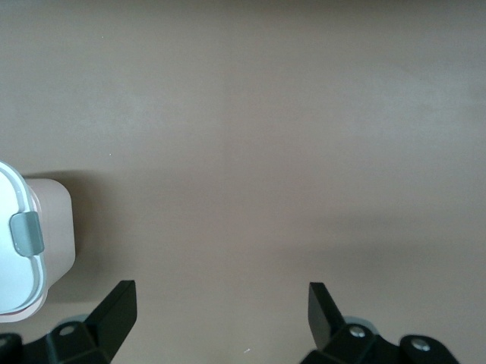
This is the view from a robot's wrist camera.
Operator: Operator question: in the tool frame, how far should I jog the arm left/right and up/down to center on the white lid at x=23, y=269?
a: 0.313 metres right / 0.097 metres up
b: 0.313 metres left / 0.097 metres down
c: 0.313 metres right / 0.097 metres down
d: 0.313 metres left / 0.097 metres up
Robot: b
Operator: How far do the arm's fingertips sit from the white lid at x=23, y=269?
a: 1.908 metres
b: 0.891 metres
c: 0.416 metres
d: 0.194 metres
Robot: c
